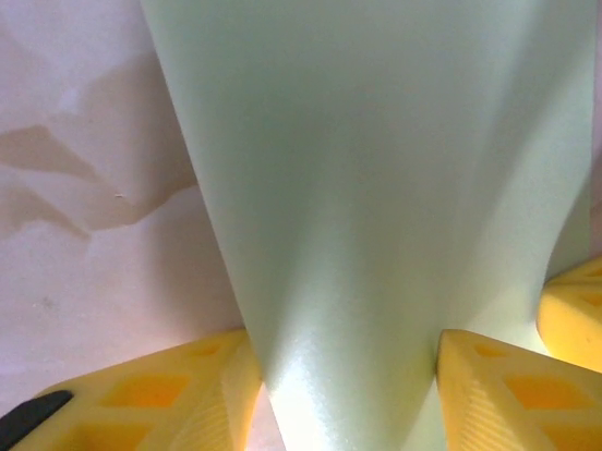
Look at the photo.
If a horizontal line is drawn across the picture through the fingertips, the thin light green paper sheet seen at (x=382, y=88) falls above it.
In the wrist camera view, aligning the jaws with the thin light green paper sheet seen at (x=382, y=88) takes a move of 0.7 centimeters right and 5.4 centimeters up.
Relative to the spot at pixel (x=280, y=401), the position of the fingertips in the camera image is higher.
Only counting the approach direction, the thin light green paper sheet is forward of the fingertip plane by 1.2 centimeters.
